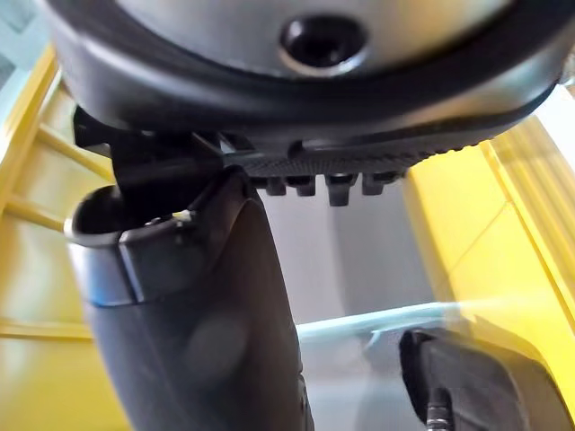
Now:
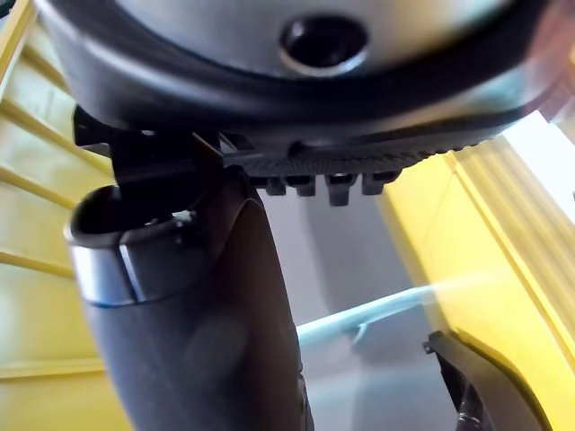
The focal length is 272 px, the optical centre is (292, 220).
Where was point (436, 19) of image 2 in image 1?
moved
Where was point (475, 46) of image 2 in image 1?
on the gripper
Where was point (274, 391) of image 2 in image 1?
on the gripper
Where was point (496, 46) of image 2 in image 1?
on the gripper
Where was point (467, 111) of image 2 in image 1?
on the gripper
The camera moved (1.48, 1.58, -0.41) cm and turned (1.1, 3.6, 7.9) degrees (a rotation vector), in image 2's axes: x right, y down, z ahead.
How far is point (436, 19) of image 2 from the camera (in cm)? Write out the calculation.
Match in image 1: it moved, so can't triangulate
Depth by eye ≈ 4.8 cm
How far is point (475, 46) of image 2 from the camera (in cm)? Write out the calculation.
Match in image 1: it moves with the camera, so can't triangulate
Depth by eye ≈ 5.1 cm
